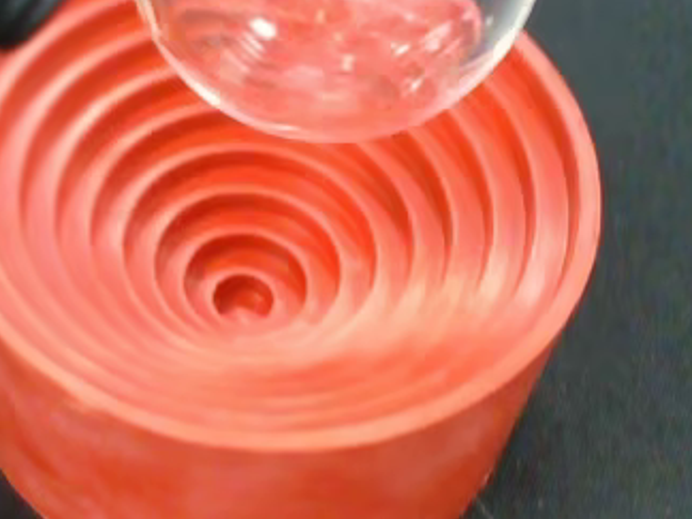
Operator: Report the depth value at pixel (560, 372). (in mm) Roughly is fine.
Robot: approx. 226 mm
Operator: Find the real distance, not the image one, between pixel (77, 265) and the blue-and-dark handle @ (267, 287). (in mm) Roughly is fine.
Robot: not found
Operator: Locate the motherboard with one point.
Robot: not in this picture
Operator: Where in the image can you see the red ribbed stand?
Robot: (263, 319)
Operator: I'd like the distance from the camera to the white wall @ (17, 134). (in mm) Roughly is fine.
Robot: not in frame
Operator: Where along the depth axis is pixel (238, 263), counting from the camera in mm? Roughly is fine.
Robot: approx. 210 mm
